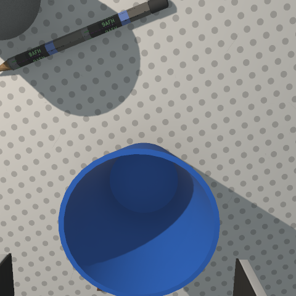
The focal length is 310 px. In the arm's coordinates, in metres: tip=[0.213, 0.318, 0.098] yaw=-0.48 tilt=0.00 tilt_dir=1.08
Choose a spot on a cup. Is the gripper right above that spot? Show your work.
Cup: pixel (139, 222)
Where the gripper would land: (139, 177)
Offset right in the image ≈ 0.001 m
Offset up in the image ≈ -0.033 m
Image right, in the arm's axes = (cos(yaw), sin(yaw)) = (cos(-0.48), sin(-0.48)) = (0.887, -0.462)
Image up, in the arm's axes = (-sin(yaw), cos(yaw)) = (0.462, 0.887)
Move = offset right × image right + offset up × image up = 0.001 × (0.887, -0.462) + (-0.033) × (0.462, 0.887) = (-0.014, -0.030) m
New position = tip + move = (0.213, 0.318) + (-0.014, -0.030) = (0.199, 0.288) m
Length of the move = √((-0.014)² + (-0.030)²) = 0.033 m
Lined up (within 0.02 m)? 0.033 ≥ 0.02, so no
